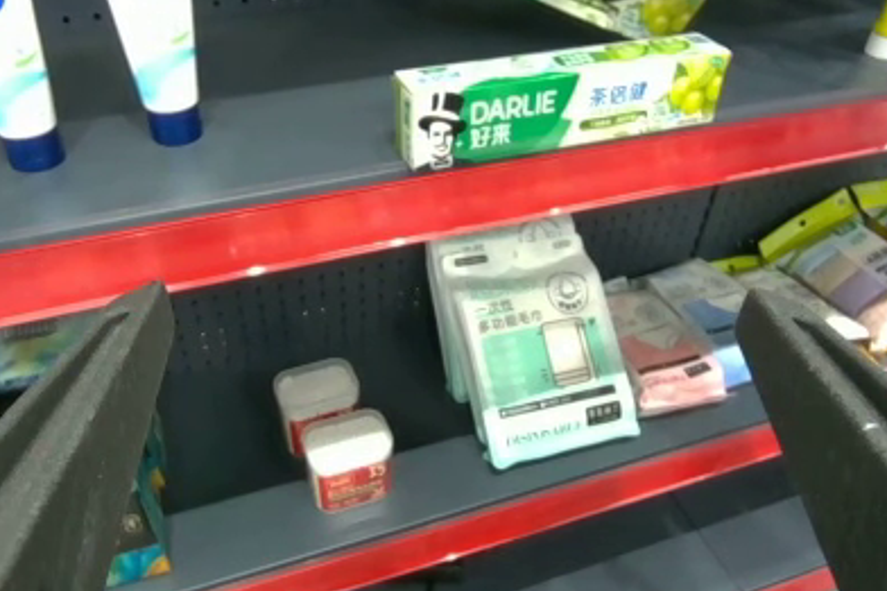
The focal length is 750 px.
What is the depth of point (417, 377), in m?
0.916
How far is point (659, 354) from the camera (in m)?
0.883
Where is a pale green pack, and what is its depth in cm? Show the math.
Pixel: (530, 343)
Edge pixels: (514, 250), (564, 450)
Size in the image = sqrt((564 - 514)^2 + (450 - 250)^2) = 206 px
Physical size ≈ 22.7 cm
Depth = focal length * physical size / size in the image = 750 * 22.7 / 206 = 82.6 cm
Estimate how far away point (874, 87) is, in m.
0.552
